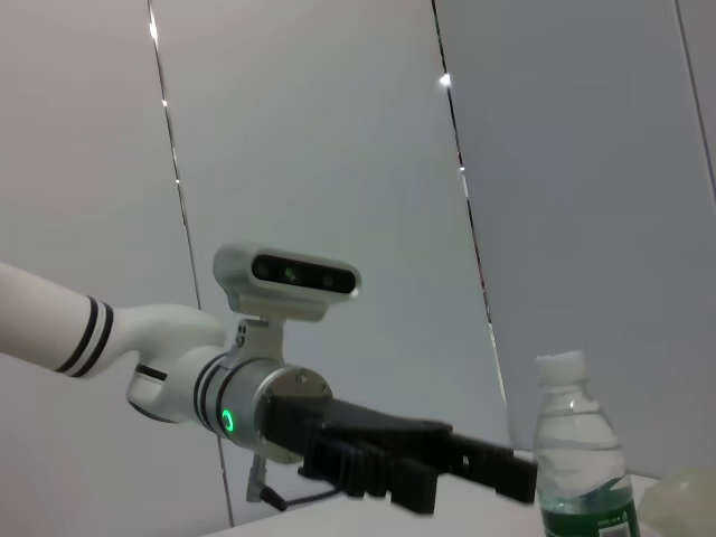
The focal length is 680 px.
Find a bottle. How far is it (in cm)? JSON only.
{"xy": [576, 459], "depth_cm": 43.3}
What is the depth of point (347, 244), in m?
0.920
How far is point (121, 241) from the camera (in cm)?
81.7
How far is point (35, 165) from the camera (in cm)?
79.1
